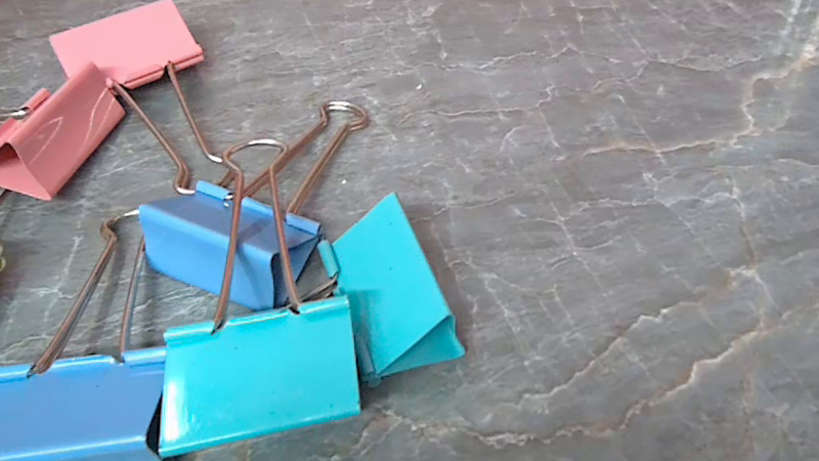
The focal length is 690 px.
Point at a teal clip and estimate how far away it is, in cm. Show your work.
Pixel: (260, 387)
Edges: (165, 336), (349, 315)
Size in the image = sqrt((349 - 165)**2 + (336 - 315)**2) = 185 px
Actual size ~ 5.3 cm
Distance = focal length * actual size / size in the image = 690 * 5.3 / 185 = 19.8 cm
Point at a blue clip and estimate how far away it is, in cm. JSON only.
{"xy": [52, 438], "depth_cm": 17.9}
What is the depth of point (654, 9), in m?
0.377
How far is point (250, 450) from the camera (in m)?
0.200
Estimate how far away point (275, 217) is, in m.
0.246
